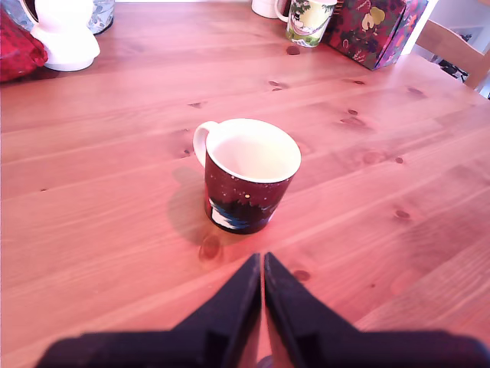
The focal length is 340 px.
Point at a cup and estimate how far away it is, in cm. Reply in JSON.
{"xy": [250, 160], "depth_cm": 33.7}
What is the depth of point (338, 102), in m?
0.547
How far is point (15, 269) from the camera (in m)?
0.263
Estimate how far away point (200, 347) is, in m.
0.055
